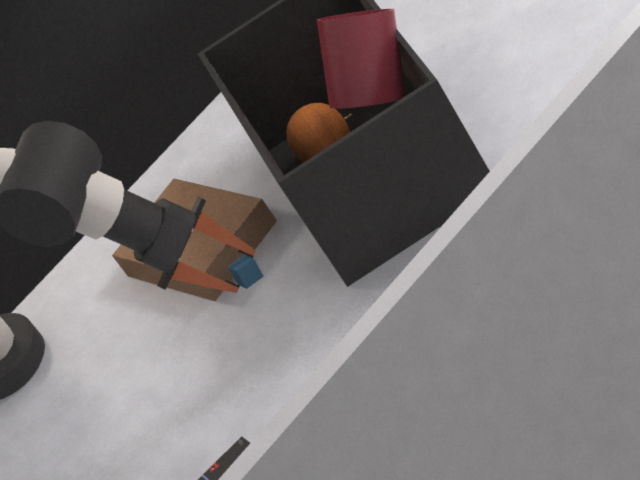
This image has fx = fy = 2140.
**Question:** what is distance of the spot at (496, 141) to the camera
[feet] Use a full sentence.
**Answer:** From the viewpoint of this photo, the spot at (496, 141) is 7.9 ft away.

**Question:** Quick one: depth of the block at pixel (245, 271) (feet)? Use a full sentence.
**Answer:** The picture puts the block at pixel (245, 271) at a depth of 7.5 ft.

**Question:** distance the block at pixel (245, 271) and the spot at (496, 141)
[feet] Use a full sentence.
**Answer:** Measured in 3D, the distance from the block at pixel (245, 271) to the spot at (496, 141) is 1.1 ft.

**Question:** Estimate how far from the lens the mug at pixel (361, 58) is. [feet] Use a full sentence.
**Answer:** Relative to the camera, the mug at pixel (361, 58) sits at a depth of 7.6 ft.

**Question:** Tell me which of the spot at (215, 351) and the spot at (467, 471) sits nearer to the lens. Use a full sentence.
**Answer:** Of the spot at (215, 351) and the spot at (467, 471), the lower depth value goes to the spot at (467, 471).

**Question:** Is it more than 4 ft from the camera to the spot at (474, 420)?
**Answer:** Yes

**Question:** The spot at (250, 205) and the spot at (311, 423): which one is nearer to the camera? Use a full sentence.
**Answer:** Of the spot at (250, 205) and the spot at (311, 423), the camera is closer to the spot at (311, 423).

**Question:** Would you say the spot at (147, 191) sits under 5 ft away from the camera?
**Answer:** No

